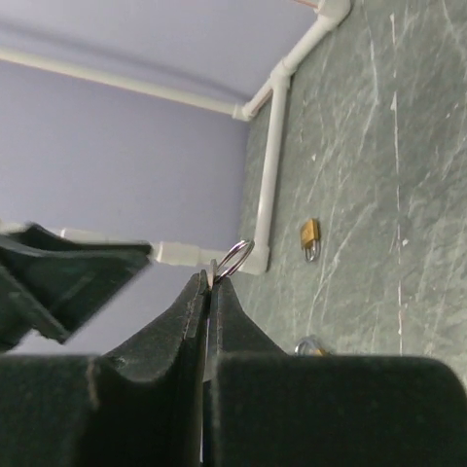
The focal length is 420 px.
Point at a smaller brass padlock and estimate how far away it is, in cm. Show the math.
Pixel: (309, 231)
Opposite edges: (310, 219), (310, 261)
Span in pixels = 261 - 219 = 42 px
Actual span ~ 5.8 cm
Distance from the camera = focal length * actual span / span in pixels = 420 * 5.8 / 42 = 58.0 cm
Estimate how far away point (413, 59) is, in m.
0.447
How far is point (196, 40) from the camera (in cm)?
81.5
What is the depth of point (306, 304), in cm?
56.7
